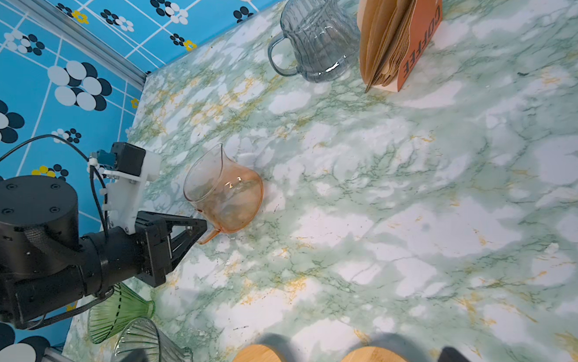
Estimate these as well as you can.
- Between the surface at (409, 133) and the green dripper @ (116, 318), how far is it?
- That's roughly 48.7 centimetres.
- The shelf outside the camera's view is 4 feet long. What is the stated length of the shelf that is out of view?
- The shelf is stated to be 4 feet long.
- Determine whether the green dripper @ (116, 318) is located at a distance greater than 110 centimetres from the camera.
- no
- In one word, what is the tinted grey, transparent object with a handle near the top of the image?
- Mug
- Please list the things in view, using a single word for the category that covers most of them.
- Glassware
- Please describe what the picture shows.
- The picture shows a black robotic gripper beside a glass vessel on a marble-patterned surface, with other glassware and a paper packet nearby.
